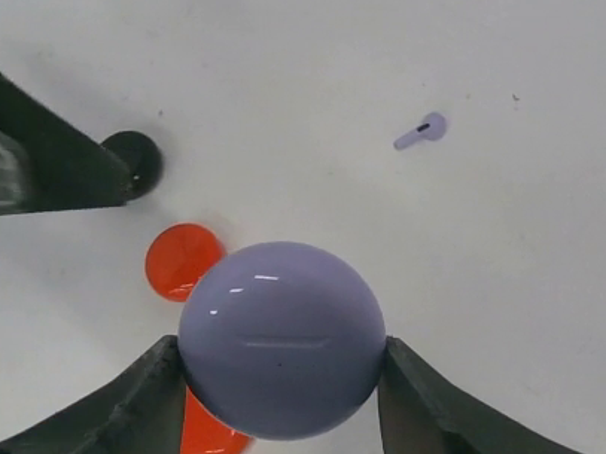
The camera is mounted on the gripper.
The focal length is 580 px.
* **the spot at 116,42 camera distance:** 453 millimetres
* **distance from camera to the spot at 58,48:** 464 millimetres
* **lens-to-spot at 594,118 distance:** 349 millimetres
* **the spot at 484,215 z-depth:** 338 millimetres
